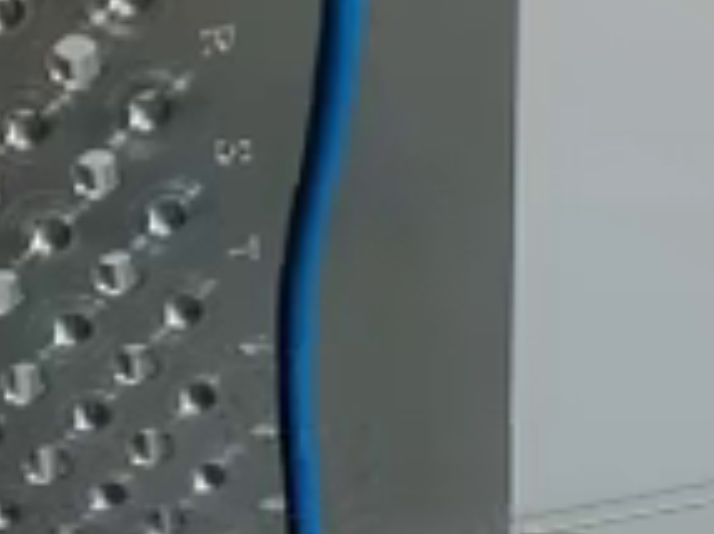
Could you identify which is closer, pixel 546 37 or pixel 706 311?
pixel 546 37

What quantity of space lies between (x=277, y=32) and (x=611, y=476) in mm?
1022

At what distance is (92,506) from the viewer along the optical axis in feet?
0.942

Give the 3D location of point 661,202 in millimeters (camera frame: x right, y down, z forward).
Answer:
(217, -45, 1087)

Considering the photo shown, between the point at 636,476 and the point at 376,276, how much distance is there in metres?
0.993

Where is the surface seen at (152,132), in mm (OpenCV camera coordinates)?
(-33, -22, 248)

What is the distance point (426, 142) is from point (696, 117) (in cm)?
83.1

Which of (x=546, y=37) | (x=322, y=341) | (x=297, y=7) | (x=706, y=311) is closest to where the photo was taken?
(x=297, y=7)

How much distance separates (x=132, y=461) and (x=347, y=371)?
0.146ft

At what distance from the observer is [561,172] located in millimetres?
1056

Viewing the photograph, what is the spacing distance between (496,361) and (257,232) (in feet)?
0.187

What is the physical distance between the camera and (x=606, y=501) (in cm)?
123.0

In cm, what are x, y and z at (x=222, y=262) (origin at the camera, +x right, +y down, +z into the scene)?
(-2.4, -0.1, 26.4)

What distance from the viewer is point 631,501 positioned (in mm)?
1230

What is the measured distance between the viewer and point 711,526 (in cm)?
119.9

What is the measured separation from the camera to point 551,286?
43.60 inches

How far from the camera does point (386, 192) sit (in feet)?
0.864

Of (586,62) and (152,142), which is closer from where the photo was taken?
(152,142)

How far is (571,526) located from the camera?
1.227 m

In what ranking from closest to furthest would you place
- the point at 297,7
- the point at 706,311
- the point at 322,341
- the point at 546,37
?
the point at 297,7
the point at 322,341
the point at 546,37
the point at 706,311

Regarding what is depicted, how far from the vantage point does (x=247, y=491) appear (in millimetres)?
293
